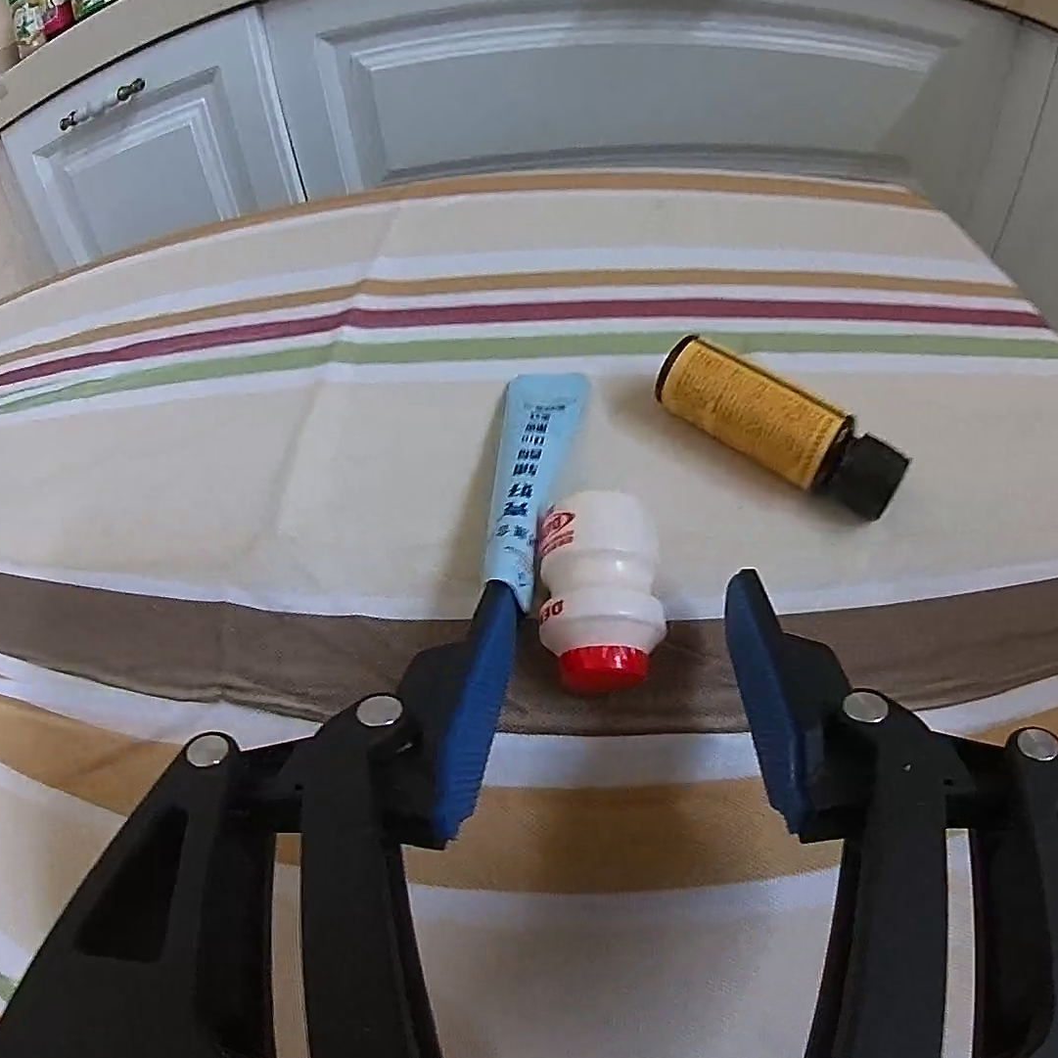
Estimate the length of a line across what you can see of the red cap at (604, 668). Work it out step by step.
Real size ≈ 1.7 cm
Edge pixels: (560, 671), (647, 667)
Apparent size = √((647 - 560)² + (671 - 667)²) = 87 px
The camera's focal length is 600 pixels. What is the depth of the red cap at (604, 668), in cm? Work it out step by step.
Depth = focal length · real size / apparent size = 600 · 1.7 / 87 = 11.7 cm
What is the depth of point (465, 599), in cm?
13.7
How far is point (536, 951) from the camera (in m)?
0.084
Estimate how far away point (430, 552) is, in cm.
14.5
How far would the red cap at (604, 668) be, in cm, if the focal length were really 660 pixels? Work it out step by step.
Depth = focal length · real size / apparent size = 660 · 1.7 / 87 = 12.9 cm
